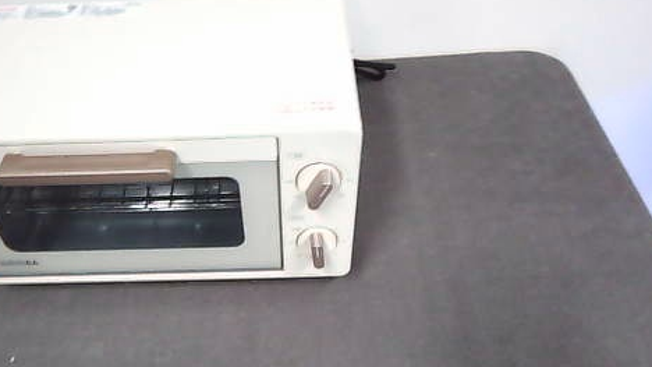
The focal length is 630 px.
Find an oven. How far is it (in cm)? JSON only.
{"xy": [152, 57], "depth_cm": 53.8}
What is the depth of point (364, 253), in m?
0.663
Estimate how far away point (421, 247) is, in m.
0.665
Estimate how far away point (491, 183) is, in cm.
72.3
